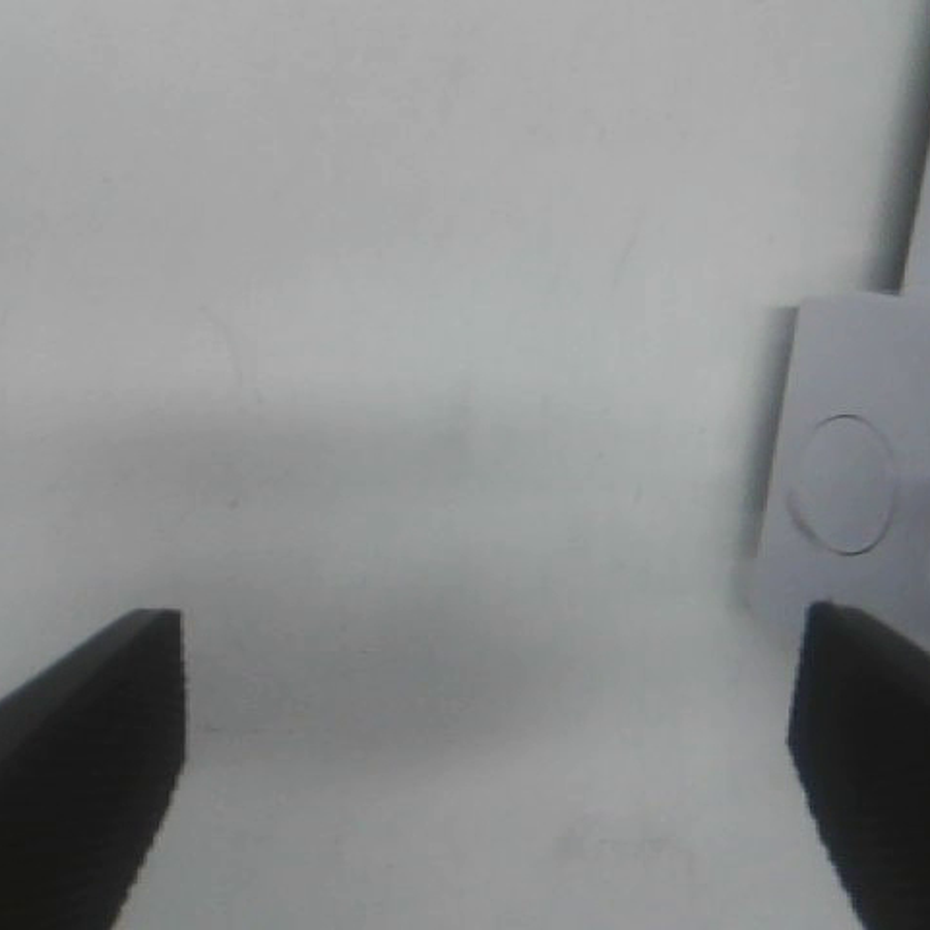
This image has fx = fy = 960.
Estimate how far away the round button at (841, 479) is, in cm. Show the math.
Actual size ≈ 3.6 cm
Endpoints: (835, 552), (848, 415)
Size in the image = √((848 - 835)² + (552 - 415)²) = 138 px
Distance = focal length · actual size / size in the image = 960 · 3.6 / 138 = 25.0 cm
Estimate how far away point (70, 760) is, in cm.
9.0
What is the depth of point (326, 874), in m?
0.272
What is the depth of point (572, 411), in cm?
26.8
